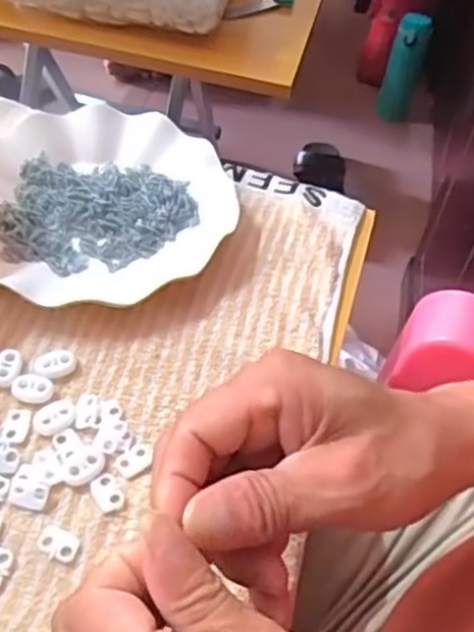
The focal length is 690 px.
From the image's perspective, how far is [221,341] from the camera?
409 mm

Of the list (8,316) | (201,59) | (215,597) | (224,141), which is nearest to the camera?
(215,597)

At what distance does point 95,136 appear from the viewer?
0.493m

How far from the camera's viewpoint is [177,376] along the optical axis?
39.6 centimetres

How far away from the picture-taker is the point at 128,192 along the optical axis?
0.466m

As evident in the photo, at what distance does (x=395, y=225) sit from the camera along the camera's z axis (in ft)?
4.380

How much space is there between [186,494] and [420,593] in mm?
126

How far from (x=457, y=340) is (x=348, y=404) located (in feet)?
0.765

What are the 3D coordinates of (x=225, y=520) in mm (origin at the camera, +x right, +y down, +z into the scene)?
(-4, 70, 254)

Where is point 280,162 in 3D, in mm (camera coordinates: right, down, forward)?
(86, -299, 1316)

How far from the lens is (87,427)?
36.8 centimetres

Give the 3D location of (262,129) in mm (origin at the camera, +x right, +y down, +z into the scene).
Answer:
(48, -347, 1252)

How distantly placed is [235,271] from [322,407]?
0.646 ft

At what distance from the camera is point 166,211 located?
45.4 centimetres

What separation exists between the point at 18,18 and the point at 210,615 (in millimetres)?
567

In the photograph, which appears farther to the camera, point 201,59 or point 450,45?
point 450,45

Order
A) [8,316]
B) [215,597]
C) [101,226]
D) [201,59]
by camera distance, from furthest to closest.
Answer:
[201,59] → [101,226] → [8,316] → [215,597]

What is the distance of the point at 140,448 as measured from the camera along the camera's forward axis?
0.364 metres

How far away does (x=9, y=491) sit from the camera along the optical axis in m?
0.345

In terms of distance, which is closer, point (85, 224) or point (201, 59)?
point (85, 224)

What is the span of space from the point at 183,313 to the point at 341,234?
134 mm

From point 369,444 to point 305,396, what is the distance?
0.028 metres
